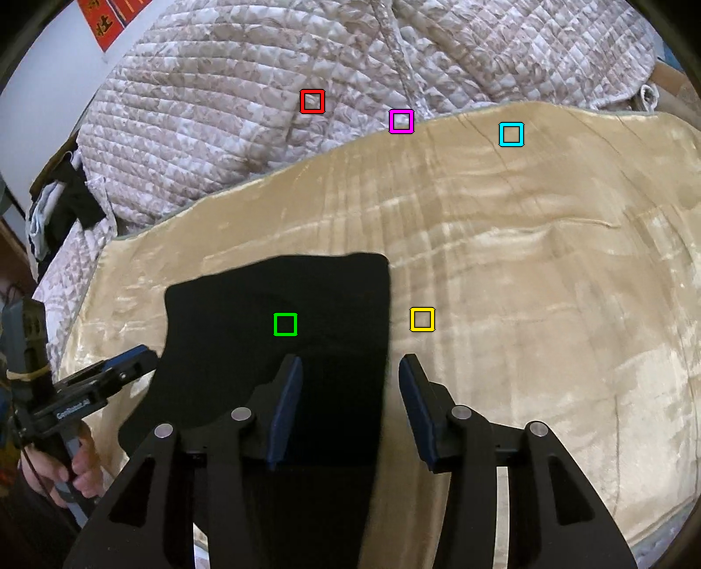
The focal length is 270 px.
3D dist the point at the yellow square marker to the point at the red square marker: 384 millimeters
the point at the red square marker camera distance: 344 millimeters
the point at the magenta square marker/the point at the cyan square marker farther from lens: the point at the magenta square marker
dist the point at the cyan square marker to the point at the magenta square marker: 205 millimeters
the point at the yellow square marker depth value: 153 millimeters
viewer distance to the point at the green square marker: 163 millimeters
